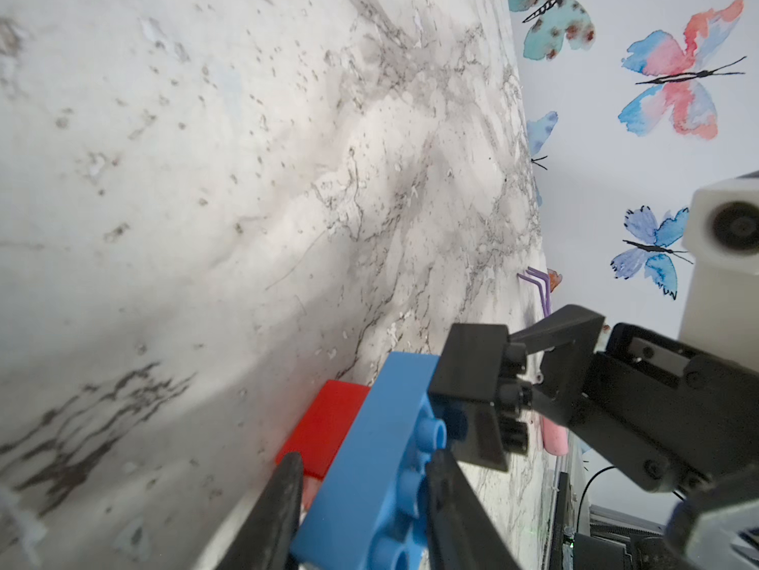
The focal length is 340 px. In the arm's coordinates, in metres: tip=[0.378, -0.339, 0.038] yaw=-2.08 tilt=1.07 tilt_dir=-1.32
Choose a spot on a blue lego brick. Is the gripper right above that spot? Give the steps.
Blue lego brick: pixel (362, 530)
Spot straight below the gripper: (337, 458)
Error right in the picture ≈ -0.017 m, after correcting for the viewing angle (in raw pixels, the point is right of the landing spot)
Error up in the picture ≈ -0.005 m
Picture right, in the arm's axes = (cos(yaw), sin(yaw)) = (cos(-2.08), sin(-2.08)) = (-0.487, -0.873)
Picture up, in the arm's axes = (-sin(yaw), cos(yaw)) = (0.873, -0.487)
Move = error right × picture right + error up × picture up = -0.017 × (-0.487, -0.873) + (-0.005) × (0.873, -0.487) = (0.004, 0.017) m
Goal = tip + move = (0.378, -0.339) + (0.004, 0.017) = (0.382, -0.322) m
Distance to move = √(0.004² + 0.017²) = 0.017 m
Lined up (within 0.02 m)? 0.017 < 0.02, so yes
